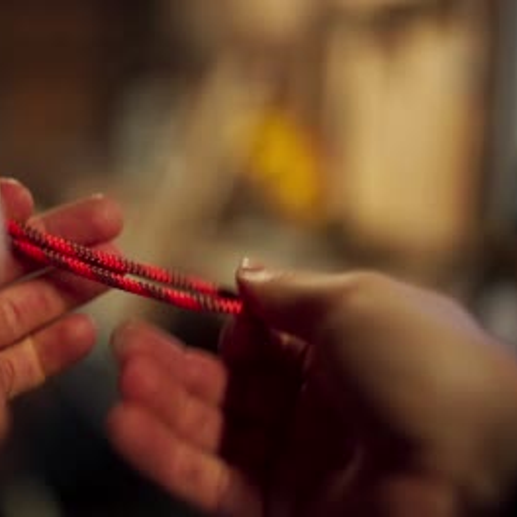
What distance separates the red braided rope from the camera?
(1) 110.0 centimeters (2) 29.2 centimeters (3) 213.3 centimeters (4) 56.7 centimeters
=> 4
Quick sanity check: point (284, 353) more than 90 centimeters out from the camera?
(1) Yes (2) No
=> 2
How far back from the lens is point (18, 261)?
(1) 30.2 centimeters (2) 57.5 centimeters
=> 2
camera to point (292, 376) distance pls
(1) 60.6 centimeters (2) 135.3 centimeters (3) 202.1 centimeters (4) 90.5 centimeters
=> 1
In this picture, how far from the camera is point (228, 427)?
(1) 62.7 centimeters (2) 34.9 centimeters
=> 1
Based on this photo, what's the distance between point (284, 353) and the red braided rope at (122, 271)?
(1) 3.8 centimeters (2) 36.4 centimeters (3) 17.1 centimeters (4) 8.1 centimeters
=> 4
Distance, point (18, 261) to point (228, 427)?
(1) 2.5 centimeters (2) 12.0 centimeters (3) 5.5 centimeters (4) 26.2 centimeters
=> 2
